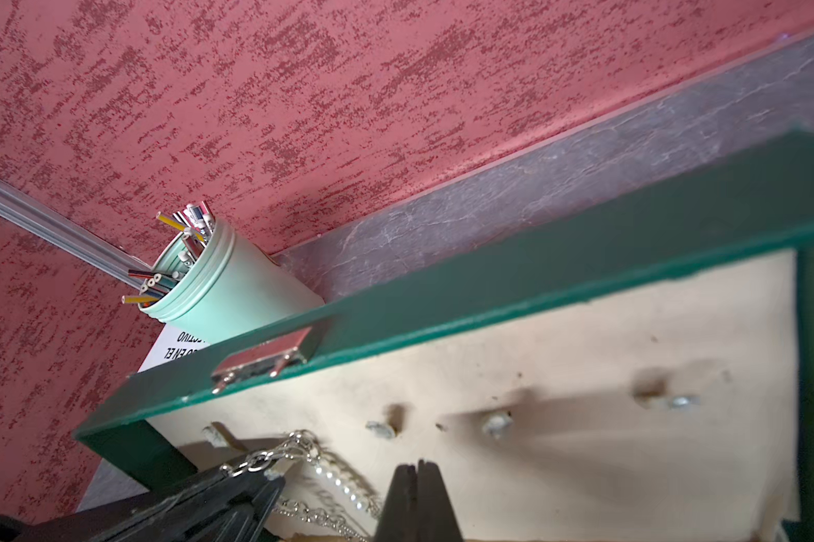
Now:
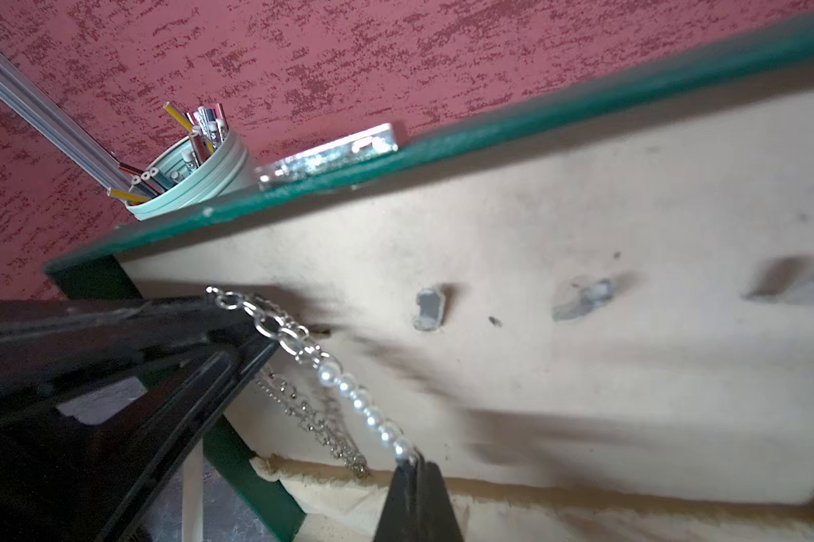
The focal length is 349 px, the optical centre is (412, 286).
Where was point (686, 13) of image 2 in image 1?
[603, 22]
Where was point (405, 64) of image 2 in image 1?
[362, 118]
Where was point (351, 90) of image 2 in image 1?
[320, 150]
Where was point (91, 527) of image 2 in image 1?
moved
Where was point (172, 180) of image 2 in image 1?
[174, 279]
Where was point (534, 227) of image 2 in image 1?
moved
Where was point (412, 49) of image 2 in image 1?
[366, 105]
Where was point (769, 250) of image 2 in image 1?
moved
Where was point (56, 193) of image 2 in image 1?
[78, 295]
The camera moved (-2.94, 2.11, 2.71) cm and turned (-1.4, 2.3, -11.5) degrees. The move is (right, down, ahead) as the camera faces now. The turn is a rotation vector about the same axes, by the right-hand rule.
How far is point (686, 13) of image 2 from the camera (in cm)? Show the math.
Same point in image 1: (603, 22)
Lens distortion: small, but non-square pixels can throw off triangulation
Depth ≈ 30.3 cm
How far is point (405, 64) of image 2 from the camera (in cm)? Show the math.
Same point in image 1: (362, 118)
Lens distortion: small, but non-square pixels can throw off triangulation
Depth ≈ 38.2 cm
